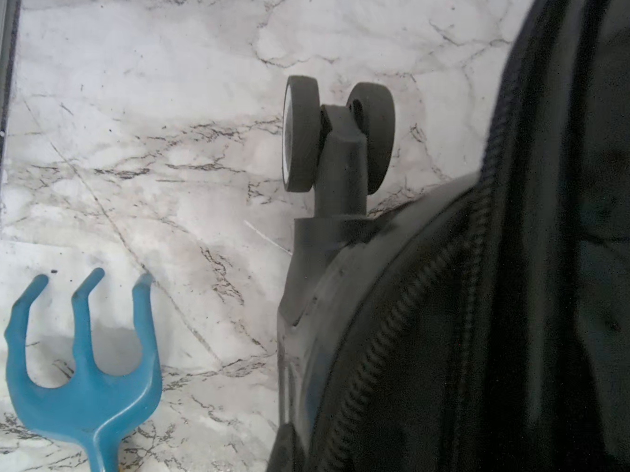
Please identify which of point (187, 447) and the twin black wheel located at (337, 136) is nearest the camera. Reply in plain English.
The twin black wheel located at (337, 136) sits closer.
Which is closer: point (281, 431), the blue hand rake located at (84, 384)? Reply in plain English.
Point (281, 431) sits closer.
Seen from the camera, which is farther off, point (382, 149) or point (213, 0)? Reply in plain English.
Looks like point (213, 0).
